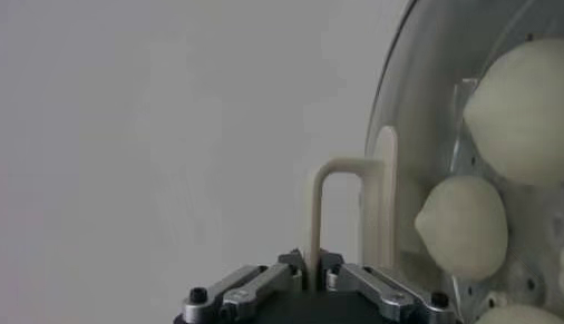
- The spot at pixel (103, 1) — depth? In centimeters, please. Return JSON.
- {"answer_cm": 52.5}
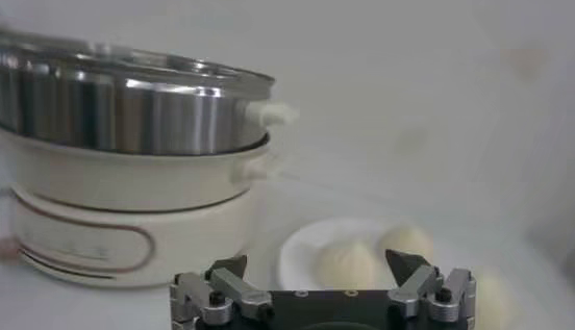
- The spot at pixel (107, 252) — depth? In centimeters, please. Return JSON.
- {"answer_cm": 32.6}
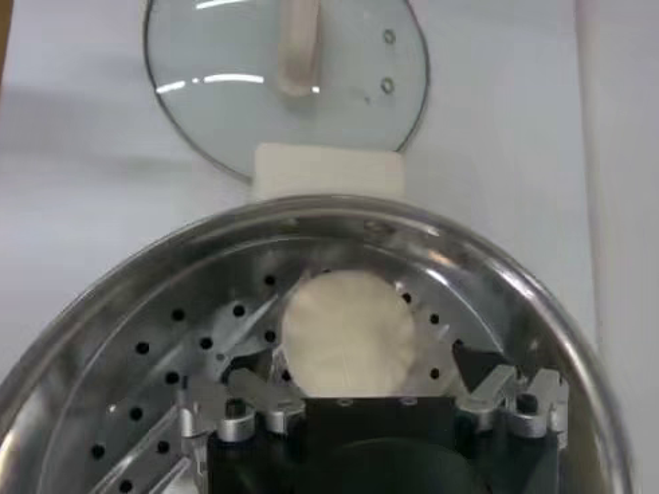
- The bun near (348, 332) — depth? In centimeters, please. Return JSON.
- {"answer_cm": 22.1}
